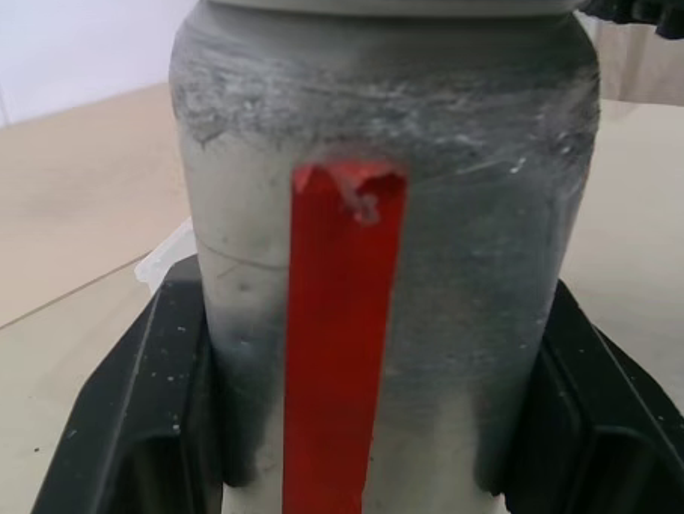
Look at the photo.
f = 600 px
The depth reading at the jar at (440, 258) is 57 mm.
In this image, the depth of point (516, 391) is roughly 69 mm.
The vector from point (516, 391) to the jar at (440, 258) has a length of 21 mm.
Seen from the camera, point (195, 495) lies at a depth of 63 mm.
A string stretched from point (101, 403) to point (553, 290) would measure 50 mm.
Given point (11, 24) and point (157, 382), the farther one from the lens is point (11, 24).
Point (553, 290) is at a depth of 67 mm.
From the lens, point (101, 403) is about 60 mm away.
